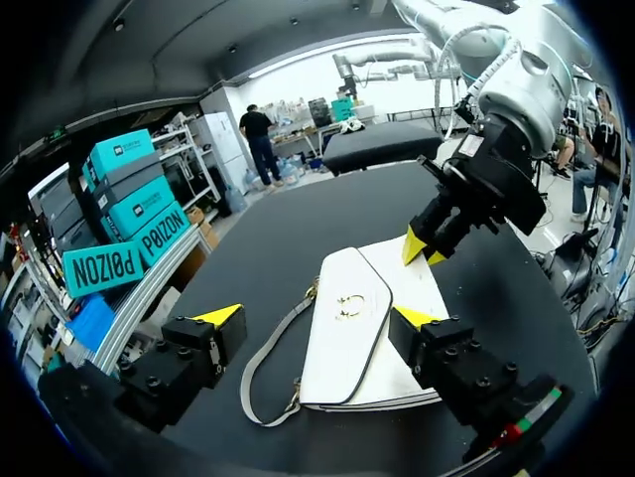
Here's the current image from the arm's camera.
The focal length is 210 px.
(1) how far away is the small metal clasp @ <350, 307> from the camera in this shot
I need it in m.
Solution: approximately 0.205 meters
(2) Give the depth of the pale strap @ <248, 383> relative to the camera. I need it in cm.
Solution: approximately 20.6 centimeters
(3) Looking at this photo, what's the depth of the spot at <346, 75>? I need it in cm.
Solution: approximately 108.2 centimeters
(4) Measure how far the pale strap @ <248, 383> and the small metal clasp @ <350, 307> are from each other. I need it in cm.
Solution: approximately 16.3 centimeters
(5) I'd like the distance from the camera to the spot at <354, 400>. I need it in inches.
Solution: approximately 4.9 inches
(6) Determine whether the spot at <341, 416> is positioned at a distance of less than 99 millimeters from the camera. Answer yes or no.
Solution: no
